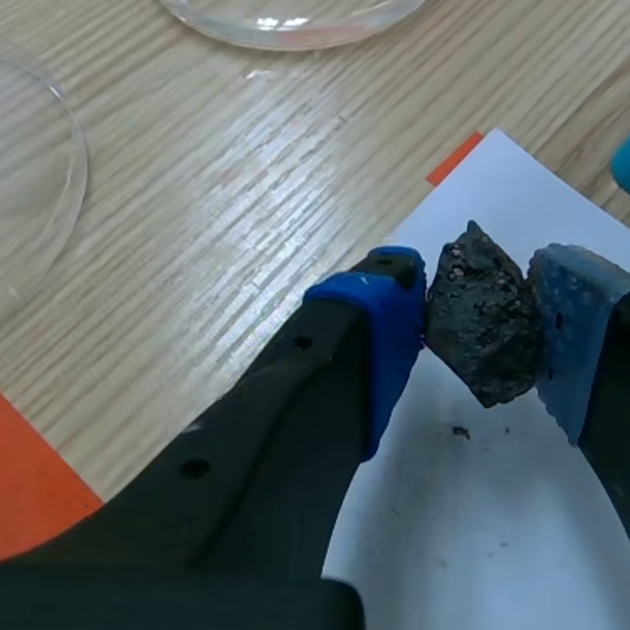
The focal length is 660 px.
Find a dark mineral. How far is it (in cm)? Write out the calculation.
Location: (486, 313)
Edge pixels: (437, 269), (535, 373)
Span in pixels = √((535 − 437)² + (373 − 269)²) = 143 px
True span ≈ 2.9 cm
Distance from the camera = focal length × true span ÷ span in pixels = 660 × 2.9 ÷ 143 = 13.4 cm
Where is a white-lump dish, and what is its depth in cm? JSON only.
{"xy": [9, 133], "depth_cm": 16.0}
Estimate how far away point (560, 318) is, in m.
0.125
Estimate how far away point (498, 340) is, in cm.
12.7
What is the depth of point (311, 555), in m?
0.097
